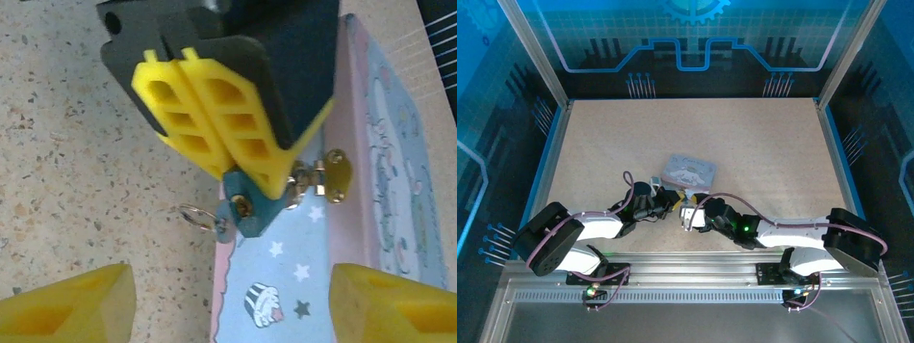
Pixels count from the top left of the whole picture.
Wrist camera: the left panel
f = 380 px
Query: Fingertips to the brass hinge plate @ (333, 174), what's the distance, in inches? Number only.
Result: 3
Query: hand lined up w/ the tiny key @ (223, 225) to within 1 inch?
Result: Yes.
